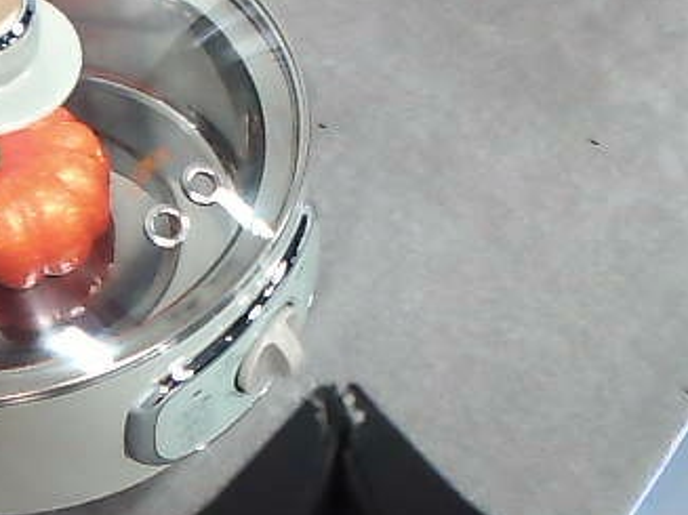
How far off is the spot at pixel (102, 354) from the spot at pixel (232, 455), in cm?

14.4

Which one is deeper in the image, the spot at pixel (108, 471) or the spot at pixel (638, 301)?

spot at pixel (638, 301)

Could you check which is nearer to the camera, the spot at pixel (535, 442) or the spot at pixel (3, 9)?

spot at pixel (3, 9)

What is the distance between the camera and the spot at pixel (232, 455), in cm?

45.2

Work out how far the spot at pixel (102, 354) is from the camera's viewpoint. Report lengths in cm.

32.5

